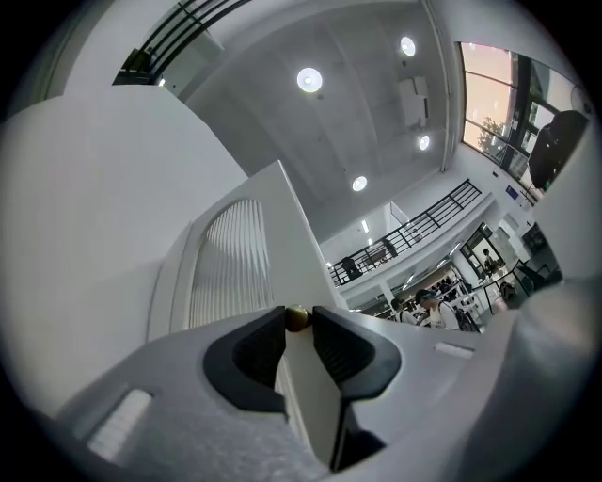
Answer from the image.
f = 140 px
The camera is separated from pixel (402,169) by 482.9 cm.
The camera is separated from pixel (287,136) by 367.4 cm.
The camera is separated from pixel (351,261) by 507.6 cm.
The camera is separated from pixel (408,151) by 425.2 cm.
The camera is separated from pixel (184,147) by 78.8 cm.
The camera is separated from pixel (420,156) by 439.3 cm.
